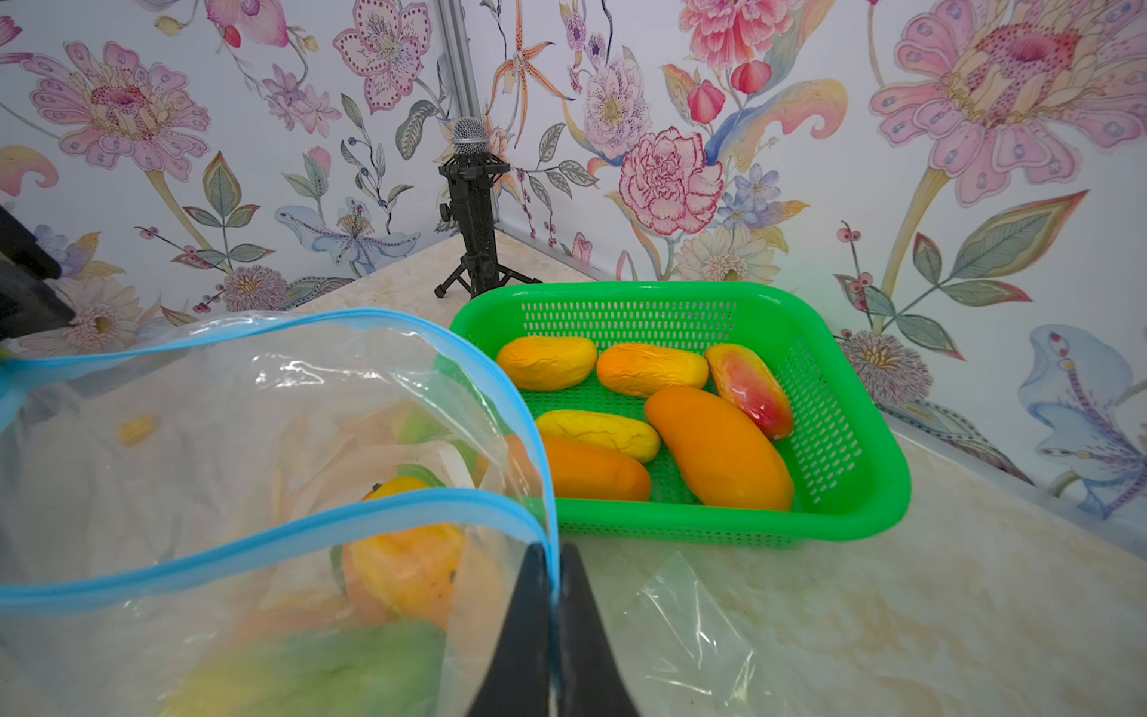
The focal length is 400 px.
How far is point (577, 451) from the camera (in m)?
0.336
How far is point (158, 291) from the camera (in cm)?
59.3
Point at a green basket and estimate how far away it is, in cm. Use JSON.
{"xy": [842, 454], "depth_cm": 31.4}
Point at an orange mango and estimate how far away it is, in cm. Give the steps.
Pixel: (742, 377)
Endpoints: (718, 344), (783, 438)
Apparent span = √((783 − 718)² + (438 − 344)²) = 114 px
Real span ≈ 10.8 cm
Depth = focal length × real span ÷ apparent span = 400 × 10.8 ÷ 114 = 37.9 cm
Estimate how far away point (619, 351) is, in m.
0.444
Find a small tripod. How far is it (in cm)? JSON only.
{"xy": [472, 172], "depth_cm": 51.0}
